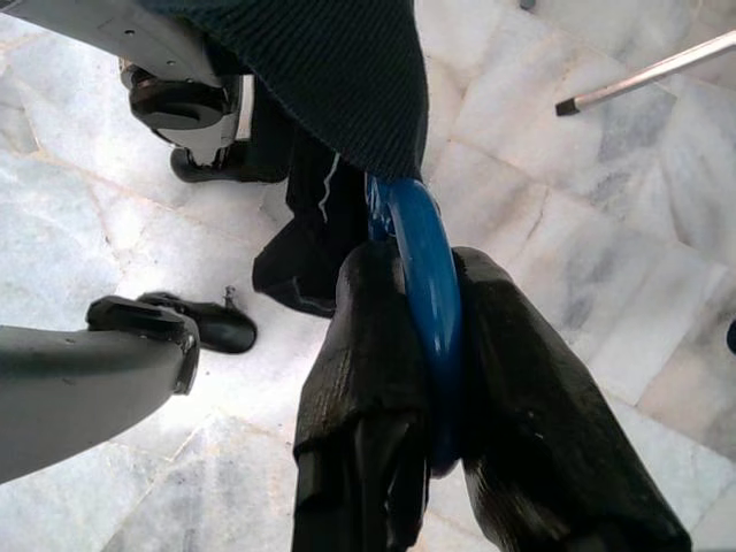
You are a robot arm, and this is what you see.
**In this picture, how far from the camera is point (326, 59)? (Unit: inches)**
About 3.0 in from the camera.

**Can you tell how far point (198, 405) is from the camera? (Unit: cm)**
I'd estimate 71.1 cm.

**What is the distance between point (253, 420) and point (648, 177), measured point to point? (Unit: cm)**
About 79.4 cm apart.

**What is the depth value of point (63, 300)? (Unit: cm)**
Somewhere near 69.5 cm.

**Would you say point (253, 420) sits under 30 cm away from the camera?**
Nope.

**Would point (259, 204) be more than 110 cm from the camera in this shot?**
Nope.

